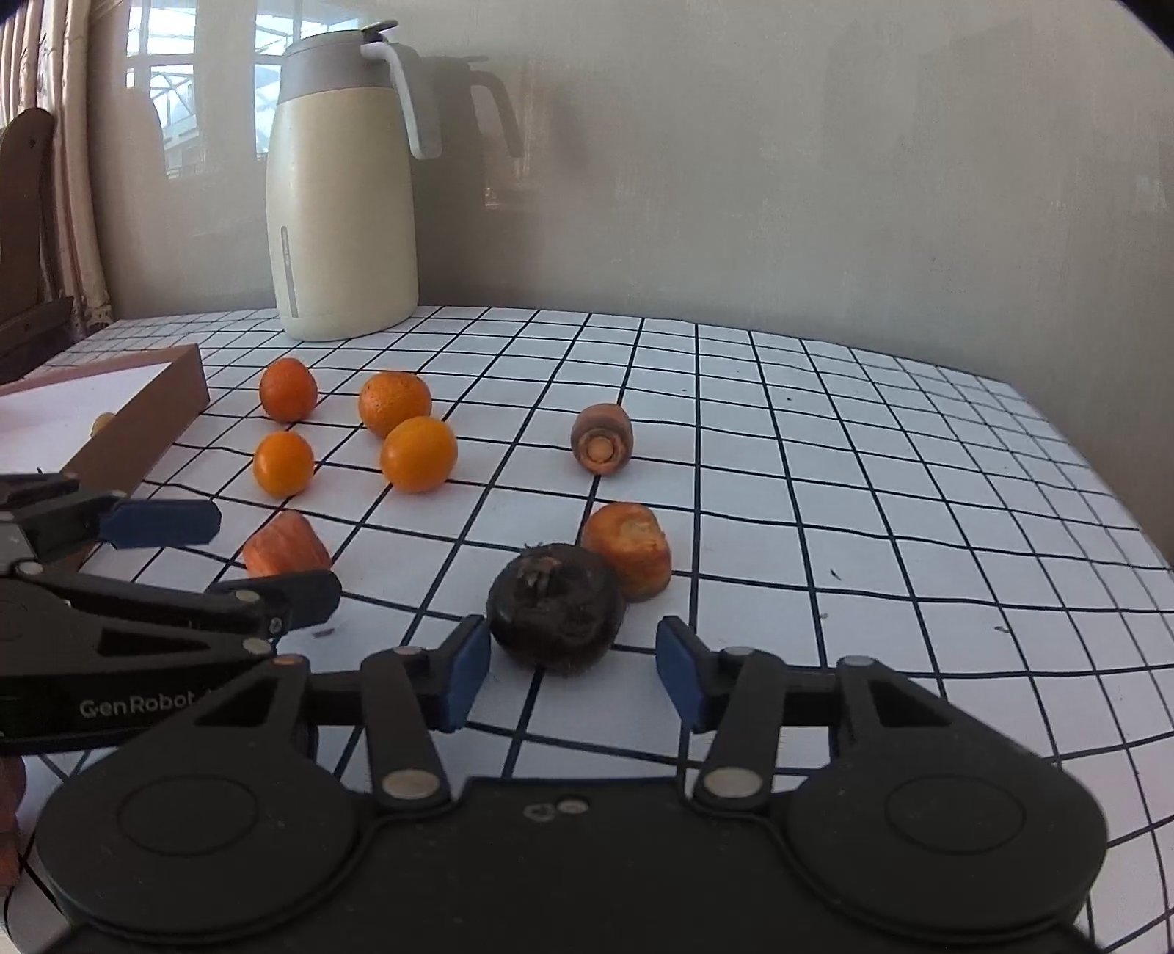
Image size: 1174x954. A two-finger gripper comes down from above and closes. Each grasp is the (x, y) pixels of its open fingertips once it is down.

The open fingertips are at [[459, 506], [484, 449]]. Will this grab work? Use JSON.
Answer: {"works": false, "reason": "slips"}

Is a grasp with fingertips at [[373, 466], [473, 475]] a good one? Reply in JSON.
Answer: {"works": true}

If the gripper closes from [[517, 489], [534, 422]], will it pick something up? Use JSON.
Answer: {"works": false, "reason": "misses"}

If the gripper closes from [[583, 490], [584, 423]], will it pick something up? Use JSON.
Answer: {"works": true}

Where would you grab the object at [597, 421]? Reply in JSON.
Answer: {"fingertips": [[549, 454], [650, 455]]}

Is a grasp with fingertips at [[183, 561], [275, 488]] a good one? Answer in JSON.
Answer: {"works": false, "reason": "finger_hits_object"}

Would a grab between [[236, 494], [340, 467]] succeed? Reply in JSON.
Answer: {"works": true}

